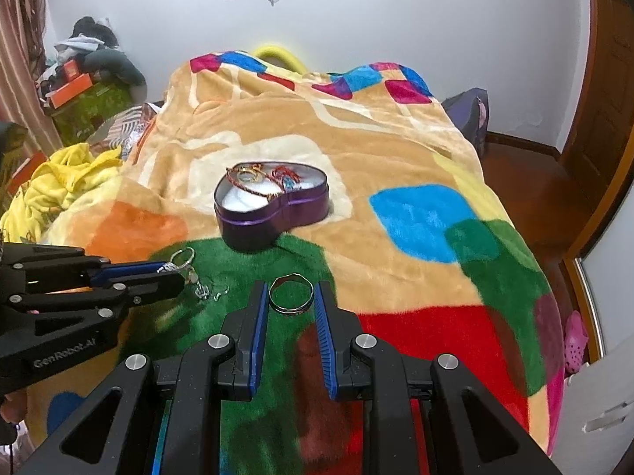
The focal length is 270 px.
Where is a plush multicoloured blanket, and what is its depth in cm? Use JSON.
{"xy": [418, 248], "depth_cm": 19.3}
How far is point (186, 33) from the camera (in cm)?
124.4
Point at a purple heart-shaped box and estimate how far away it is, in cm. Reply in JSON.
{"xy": [250, 221], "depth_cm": 20.1}
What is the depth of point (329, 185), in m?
0.274
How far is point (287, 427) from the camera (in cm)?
11.6
